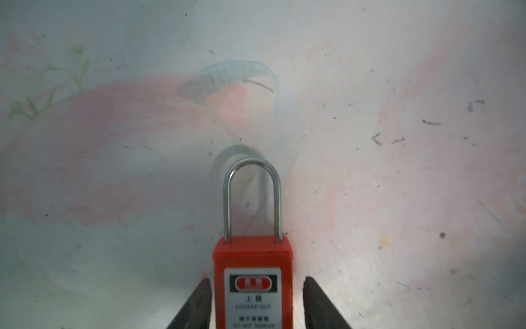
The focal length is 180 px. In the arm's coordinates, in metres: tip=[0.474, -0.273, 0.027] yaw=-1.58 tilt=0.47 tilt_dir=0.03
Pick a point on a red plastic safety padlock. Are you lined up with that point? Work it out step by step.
Red plastic safety padlock: at (252, 256)
Spot straight below the gripper: (254, 286)
Error right in the picture ≈ -0.001 m
Error up in the picture ≈ 0.017 m
Picture right, in the arm's axes = (cos(yaw), sin(yaw)) = (cos(-1.58), sin(-1.58)) = (-0.009, -1.000)
Picture up, in the arm's axes = (-sin(yaw), cos(yaw)) = (1.000, -0.009)
Move = error right × picture right + error up × picture up = -0.001 × (-0.009, -1.000) + 0.017 × (1.000, -0.009) = (0.017, 0.001) m
Target = tip + move = (0.474, -0.273) + (0.017, 0.001) = (0.491, -0.272) m
Distance to move = √(0.017² + 0.001²) = 0.017 m
Lined up (within 0.02 m)? 0.017 < 0.02, so yes
